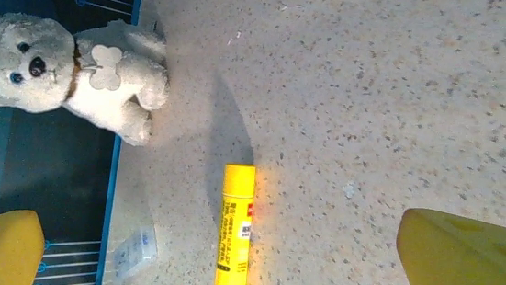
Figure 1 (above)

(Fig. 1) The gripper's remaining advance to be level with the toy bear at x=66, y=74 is 12 inches.
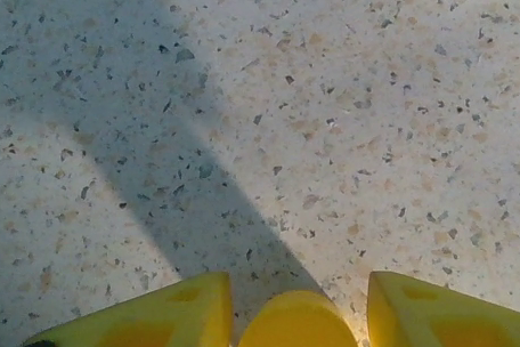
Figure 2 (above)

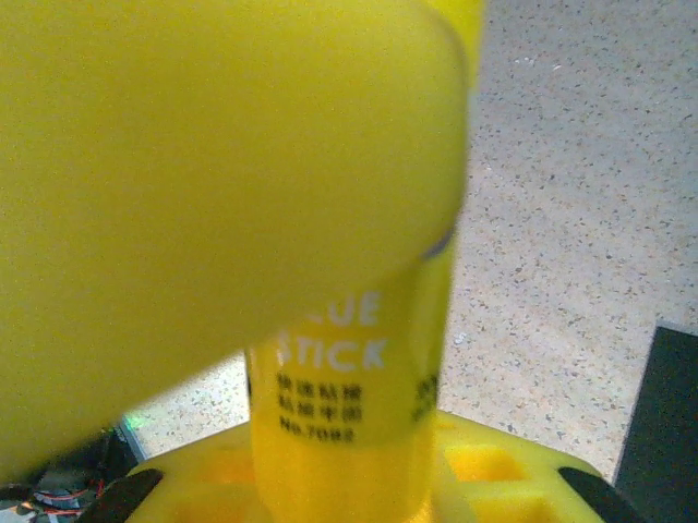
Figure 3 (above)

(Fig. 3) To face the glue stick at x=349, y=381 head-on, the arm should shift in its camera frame up.
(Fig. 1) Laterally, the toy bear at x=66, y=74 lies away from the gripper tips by 7 inches to the left.
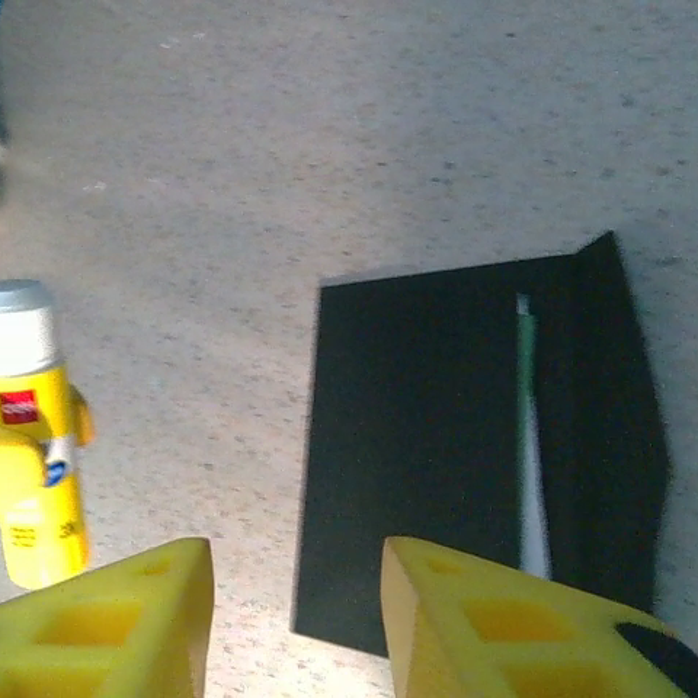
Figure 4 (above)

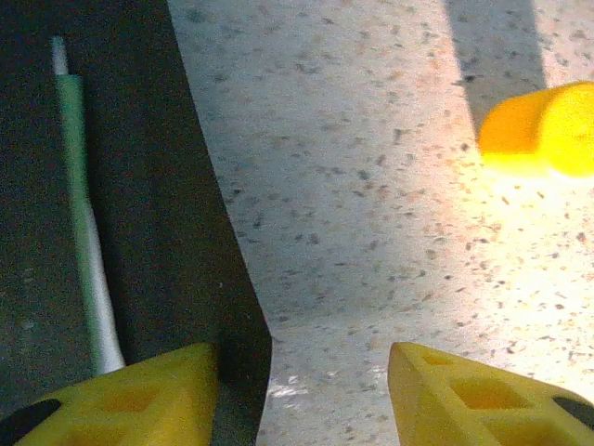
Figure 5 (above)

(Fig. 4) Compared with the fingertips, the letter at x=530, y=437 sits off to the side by 4 inches to the right.
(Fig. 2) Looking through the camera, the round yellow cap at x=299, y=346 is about 3 inches away.
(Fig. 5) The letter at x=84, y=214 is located 3 inches from the end effector's fingertips.
